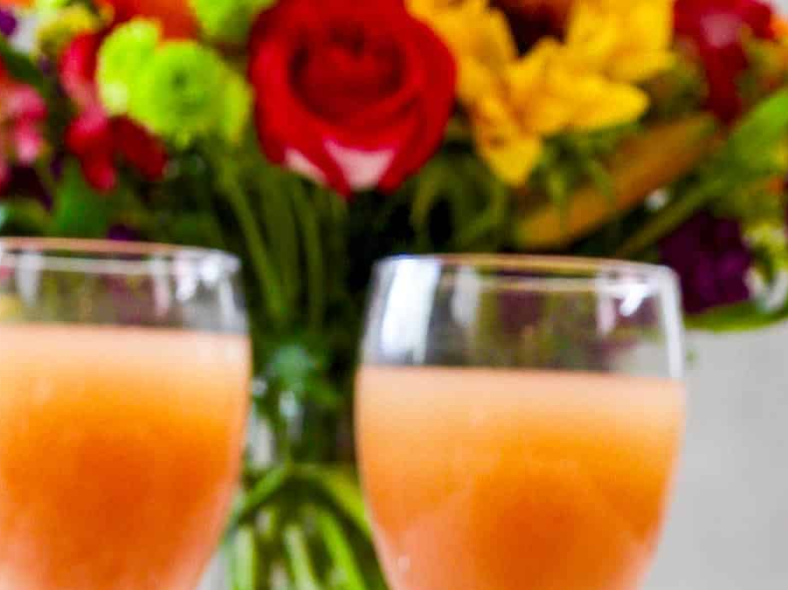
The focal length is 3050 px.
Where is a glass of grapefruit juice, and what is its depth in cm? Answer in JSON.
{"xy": [86, 447], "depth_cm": 81.0}
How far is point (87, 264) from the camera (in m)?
0.798
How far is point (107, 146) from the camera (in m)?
0.841
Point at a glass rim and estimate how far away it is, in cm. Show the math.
Position in the image: (536, 267)
Endpoints: (380, 258), (676, 276)
Span in the image = sqrt((676 - 380)**2 + (276 - 258)**2) = 297 px
Real span ~ 7.6 cm
Distance from the camera = focal length * real span / span in the image = 3050 * 7.6 / 297 = 78.0 cm
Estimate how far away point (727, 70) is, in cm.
85.2
